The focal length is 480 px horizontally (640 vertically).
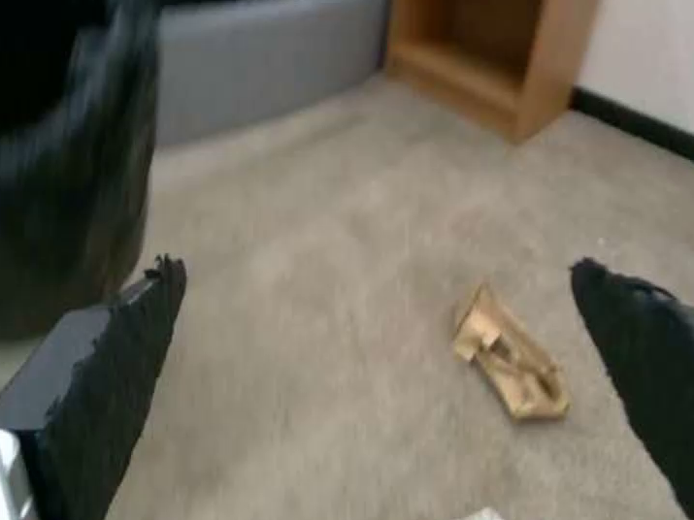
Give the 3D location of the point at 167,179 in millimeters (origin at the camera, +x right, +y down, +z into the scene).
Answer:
(-293, -97, 771)

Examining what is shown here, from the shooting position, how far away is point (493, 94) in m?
1.089

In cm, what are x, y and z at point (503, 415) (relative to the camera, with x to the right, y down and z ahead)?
(18.7, 14.1, 56.4)

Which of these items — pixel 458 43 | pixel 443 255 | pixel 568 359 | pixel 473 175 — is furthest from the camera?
pixel 458 43

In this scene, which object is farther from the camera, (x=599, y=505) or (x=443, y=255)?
(x=443, y=255)

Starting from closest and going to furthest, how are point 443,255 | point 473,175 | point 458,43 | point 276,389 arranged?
point 276,389, point 443,255, point 473,175, point 458,43

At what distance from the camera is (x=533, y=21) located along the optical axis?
1.191 m

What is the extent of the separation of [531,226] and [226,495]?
2.104ft

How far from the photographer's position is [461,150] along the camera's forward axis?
1007mm

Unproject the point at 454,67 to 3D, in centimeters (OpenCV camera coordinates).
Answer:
(26.3, -35.2, 116.8)

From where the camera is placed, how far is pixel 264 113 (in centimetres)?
98.7

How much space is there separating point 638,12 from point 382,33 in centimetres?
61.6

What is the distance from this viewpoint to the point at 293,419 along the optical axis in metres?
0.516

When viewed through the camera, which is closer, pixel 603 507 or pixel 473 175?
pixel 603 507

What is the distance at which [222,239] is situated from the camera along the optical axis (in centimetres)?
69.4

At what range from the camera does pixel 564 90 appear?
1162mm

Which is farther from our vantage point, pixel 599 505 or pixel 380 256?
pixel 380 256

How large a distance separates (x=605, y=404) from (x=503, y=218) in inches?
12.65

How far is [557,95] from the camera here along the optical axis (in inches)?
45.01

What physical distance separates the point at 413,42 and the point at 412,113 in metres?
0.216

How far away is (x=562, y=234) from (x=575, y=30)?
45.1 cm

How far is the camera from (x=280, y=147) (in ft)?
2.946

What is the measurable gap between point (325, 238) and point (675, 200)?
0.768 meters
